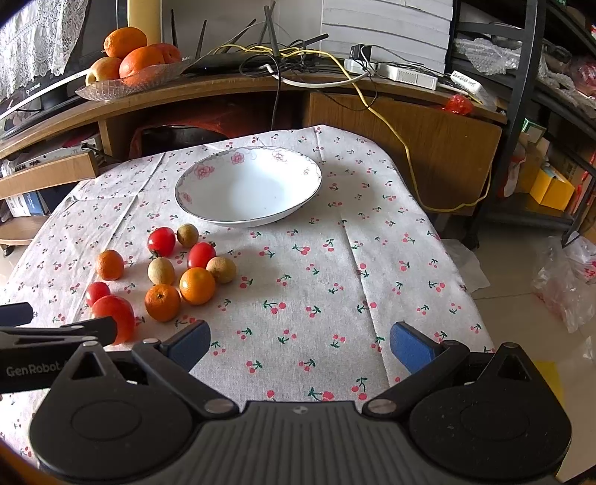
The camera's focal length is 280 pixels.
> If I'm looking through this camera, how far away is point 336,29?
55.6 centimeters
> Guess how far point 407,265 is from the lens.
26.7 centimeters
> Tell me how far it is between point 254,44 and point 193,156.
43.6 centimeters
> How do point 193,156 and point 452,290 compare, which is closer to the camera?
point 452,290
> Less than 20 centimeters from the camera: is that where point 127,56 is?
no
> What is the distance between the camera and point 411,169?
48.9 centimeters
